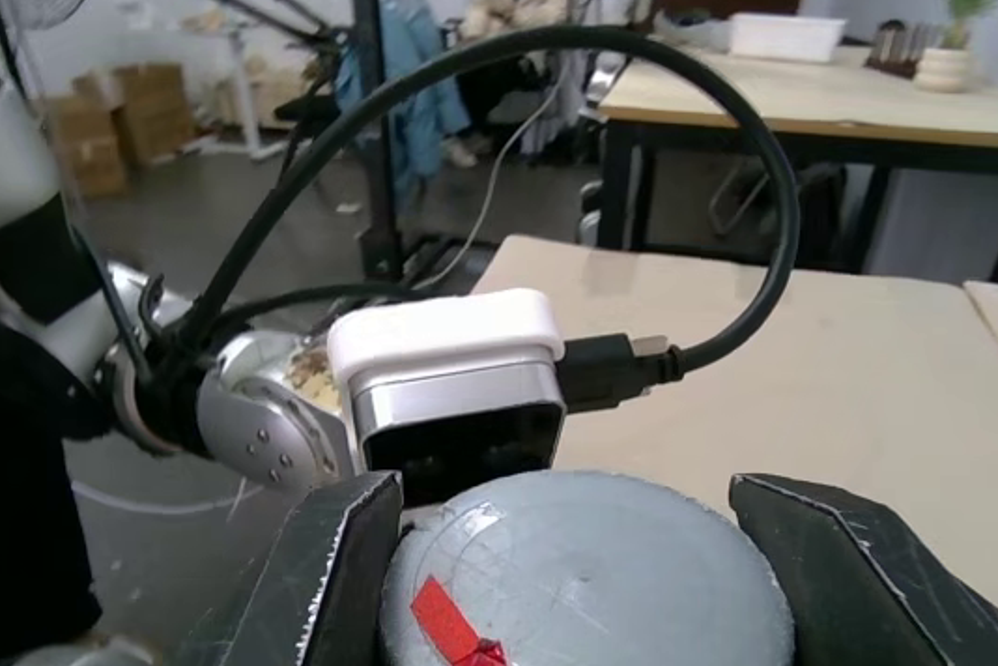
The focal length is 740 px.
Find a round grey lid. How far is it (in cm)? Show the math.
Location: (640, 620)
Edge pixels: (385, 645), (791, 645)
Apparent size = 791 - 385 = 406 px
Actual size ~ 4.2 cm
Depth = focal length * actual size / apparent size = 740 * 4.2 / 406 = 7.7 cm
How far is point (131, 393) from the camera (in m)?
0.287
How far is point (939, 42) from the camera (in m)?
1.276
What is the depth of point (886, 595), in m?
0.066
